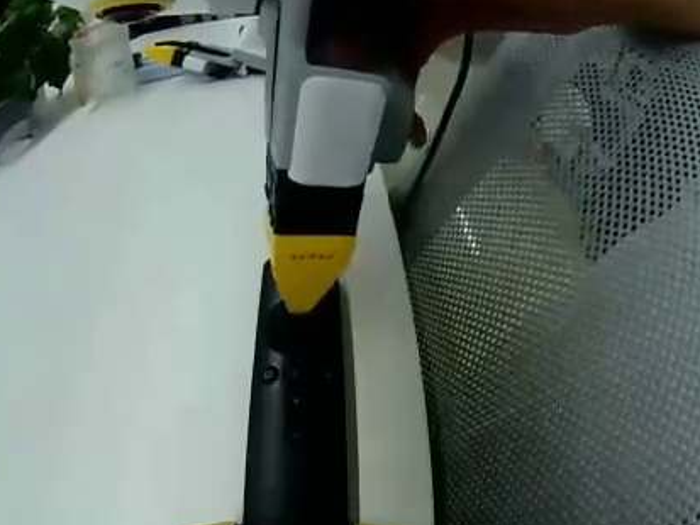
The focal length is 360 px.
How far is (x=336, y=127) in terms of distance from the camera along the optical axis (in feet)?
0.281

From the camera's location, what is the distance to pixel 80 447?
0.109m

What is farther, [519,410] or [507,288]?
[507,288]

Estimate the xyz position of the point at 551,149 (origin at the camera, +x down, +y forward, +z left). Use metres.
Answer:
(-0.056, 0.140, -0.092)

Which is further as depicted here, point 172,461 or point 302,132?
point 172,461

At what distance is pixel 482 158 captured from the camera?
0.598 ft

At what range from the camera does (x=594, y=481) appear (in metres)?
0.086

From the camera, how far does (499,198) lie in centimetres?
16.8

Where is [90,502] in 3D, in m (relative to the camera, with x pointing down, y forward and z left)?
(0.094, 0.094, 0.107)

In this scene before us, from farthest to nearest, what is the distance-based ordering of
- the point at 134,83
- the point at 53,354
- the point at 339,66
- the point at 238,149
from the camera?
the point at 134,83
the point at 238,149
the point at 53,354
the point at 339,66

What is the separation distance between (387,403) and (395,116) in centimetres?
11.3

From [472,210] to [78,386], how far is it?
220 mm

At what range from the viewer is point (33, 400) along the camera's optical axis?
119 mm

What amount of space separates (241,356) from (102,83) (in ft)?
1.645

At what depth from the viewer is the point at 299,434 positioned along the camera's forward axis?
12.2 centimetres

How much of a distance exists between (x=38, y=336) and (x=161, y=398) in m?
0.099

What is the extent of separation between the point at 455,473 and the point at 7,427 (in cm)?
22.9

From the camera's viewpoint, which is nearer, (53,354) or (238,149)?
(53,354)

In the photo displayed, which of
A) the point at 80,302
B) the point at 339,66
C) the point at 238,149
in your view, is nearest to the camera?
the point at 339,66

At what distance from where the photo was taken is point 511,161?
163 millimetres

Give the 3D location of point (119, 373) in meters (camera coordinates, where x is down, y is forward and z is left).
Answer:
(0.048, 0.138, 0.109)

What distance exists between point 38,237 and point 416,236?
0.280m

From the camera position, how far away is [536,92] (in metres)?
0.145
